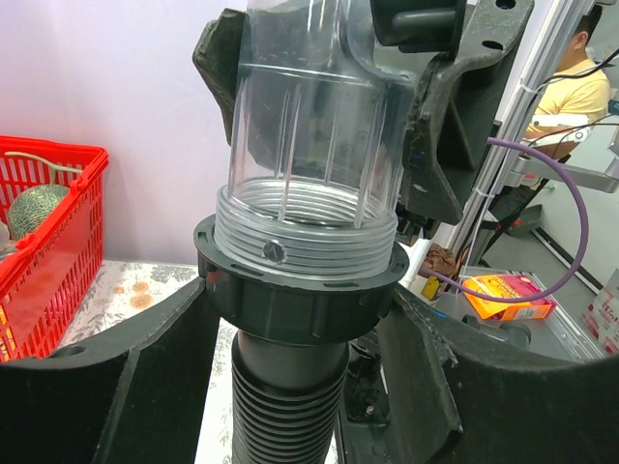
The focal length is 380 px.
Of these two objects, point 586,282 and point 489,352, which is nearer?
point 489,352

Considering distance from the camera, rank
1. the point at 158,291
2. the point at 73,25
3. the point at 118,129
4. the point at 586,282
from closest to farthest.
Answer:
the point at 73,25 → the point at 118,129 → the point at 158,291 → the point at 586,282

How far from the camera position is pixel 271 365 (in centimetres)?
11.8

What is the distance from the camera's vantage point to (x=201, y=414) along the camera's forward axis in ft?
0.40

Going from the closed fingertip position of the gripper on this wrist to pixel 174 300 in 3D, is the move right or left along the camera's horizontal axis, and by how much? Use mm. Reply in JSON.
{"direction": "left", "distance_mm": 36}

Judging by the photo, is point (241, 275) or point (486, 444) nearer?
point (486, 444)

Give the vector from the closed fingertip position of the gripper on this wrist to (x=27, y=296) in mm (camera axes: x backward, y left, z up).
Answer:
(-319, 342, -58)

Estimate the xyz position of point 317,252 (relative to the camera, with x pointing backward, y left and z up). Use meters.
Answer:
(-0.097, -0.004, -0.004)

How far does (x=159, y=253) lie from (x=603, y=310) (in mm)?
2182

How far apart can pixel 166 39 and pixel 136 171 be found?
0.25 metres

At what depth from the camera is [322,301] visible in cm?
9.7

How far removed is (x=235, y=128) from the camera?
0.340 feet

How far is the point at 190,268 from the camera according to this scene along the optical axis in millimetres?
810

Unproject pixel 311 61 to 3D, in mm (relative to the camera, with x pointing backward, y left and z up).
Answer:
(-90, -2, 41)

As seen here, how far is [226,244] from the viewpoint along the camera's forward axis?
105 mm

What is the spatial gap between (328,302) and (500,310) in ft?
2.70

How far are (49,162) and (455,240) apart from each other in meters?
0.81

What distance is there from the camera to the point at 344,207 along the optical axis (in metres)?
0.10

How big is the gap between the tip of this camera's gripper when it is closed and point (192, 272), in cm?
69.1

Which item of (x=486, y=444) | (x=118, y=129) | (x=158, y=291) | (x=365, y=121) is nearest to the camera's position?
(x=486, y=444)

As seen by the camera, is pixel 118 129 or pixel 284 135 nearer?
pixel 284 135

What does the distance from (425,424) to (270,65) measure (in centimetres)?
9.4

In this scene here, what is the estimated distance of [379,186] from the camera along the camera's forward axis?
10.1 centimetres

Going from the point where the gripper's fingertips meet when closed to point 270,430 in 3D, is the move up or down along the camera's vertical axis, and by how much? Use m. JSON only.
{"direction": "down", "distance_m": 0.049}

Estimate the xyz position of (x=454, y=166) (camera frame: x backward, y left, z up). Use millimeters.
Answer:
(-148, -60, 27)

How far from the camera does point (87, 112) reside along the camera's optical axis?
66.0cm

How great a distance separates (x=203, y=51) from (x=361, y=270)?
0.234 ft
